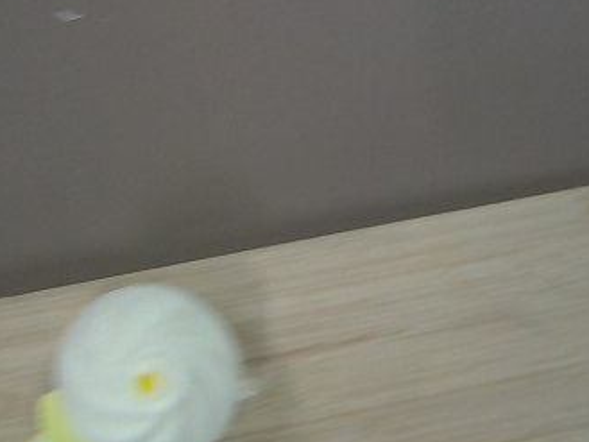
The spot at pixel (54, 194) appears at a camera distance of 309 mm.
In the real scene, the spot at pixel (283, 335) and the spot at pixel (54, 194) are separated by 99 mm, point to point.
The distance from the camera to the spot at pixel (539, 181) is 326 mm.
The camera sees the spot at pixel (582, 272) at a depth of 309 mm.
